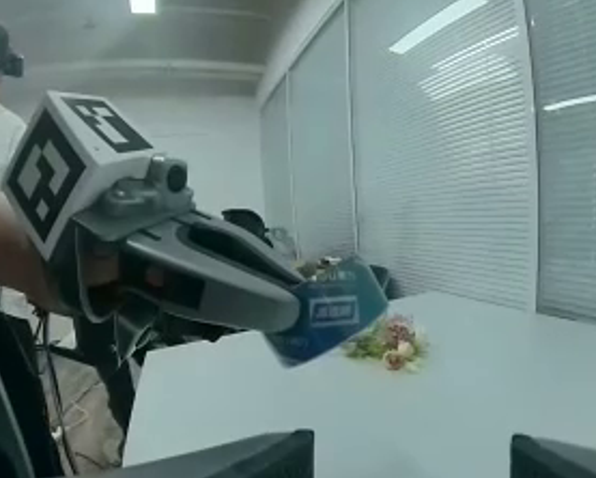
what depth is the tape located at (321, 313) at
(Unit: centimetres) No need to be exact.
20

If I drew a straight line from the tape located at (321, 313) to pixel (115, 291), how long would it be? (Unit: centimetres) No need to be exact.
13

Camera-to-pixel (115, 291) range? (Unit: centimetres) No need to be exact.
20

Is the separation between pixel (384, 218) and the camera under 300 centimetres? Write 1 for yes and 0 for no.
1

what is distance between pixel (162, 272) and pixel (465, 291)
(Unit: centimetres) No need to be exact.
107

Compute the depth of pixel (356, 244) in camera coordinates. (Unit: centimetres) No need to be exact.
179

Tell me the distance from the viewpoint to pixel (162, 272). (Unit: centimetres) No need to be exact.
18

